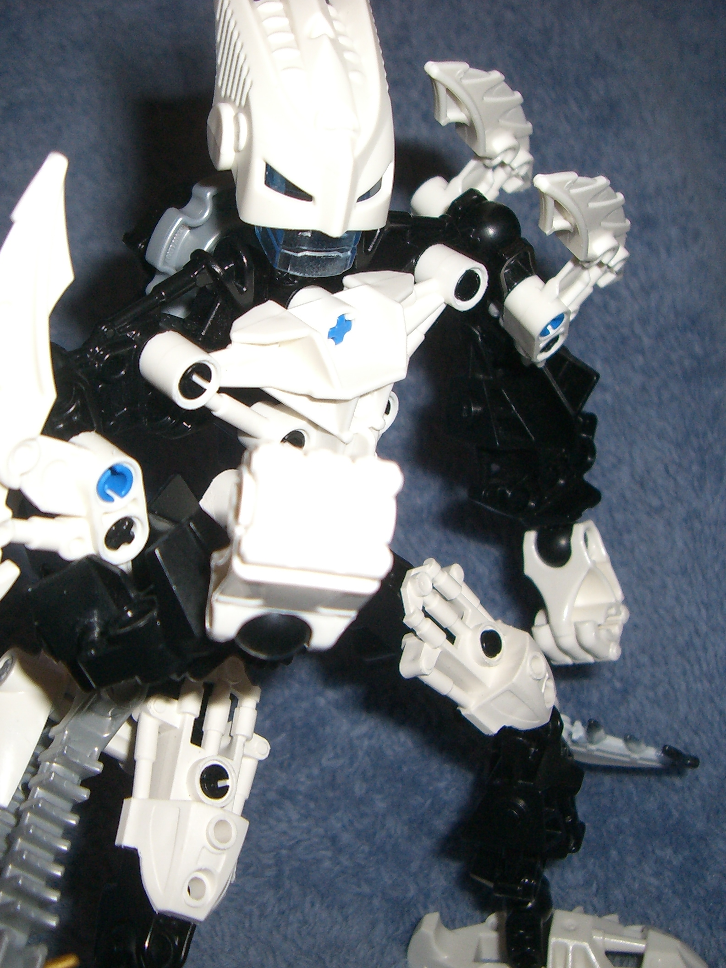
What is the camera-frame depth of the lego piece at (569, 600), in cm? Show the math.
Edge pixels: (578, 521), (578, 663)
True size parallel to the image plane ≈ 3.6 cm
Size in the image = 663 - 521 = 142 px
Focal length ≈ 1410 px
Distance from the camera = focal length × true size / size in the image = 1410 × 3.6 / 142 = 35.7 cm
